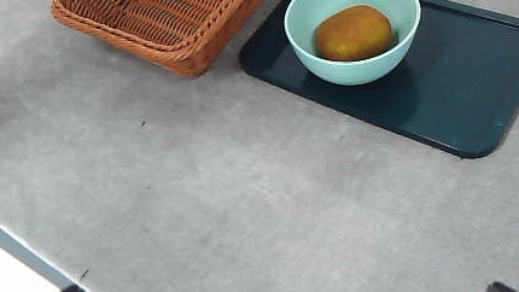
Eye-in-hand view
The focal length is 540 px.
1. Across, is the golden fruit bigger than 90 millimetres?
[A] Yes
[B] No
B
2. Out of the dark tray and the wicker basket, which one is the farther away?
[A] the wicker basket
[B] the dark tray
A
